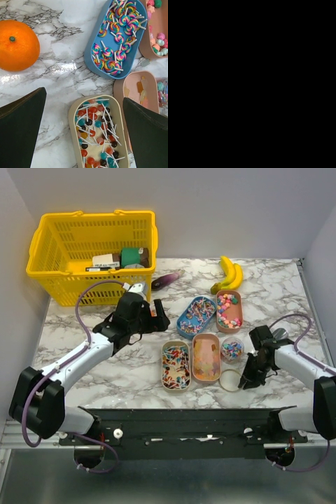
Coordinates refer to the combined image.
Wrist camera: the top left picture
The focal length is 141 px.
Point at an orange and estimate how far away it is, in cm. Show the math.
Position in the image: (11, 45)
Opposite edges: (11, 19), (11, 71)
Apparent span = 71 − 19 = 52 px
Real span ≈ 7.1 cm
Distance = focal length × real span / apparent span = 141 × 7.1 / 52 = 19.3 cm
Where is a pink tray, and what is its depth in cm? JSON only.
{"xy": [160, 24], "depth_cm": 39.3}
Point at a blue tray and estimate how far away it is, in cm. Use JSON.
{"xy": [115, 38], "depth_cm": 32.5}
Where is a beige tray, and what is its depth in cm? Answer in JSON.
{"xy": [99, 132], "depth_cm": 30.7}
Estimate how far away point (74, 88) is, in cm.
29.3
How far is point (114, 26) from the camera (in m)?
0.320
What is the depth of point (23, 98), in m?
0.123
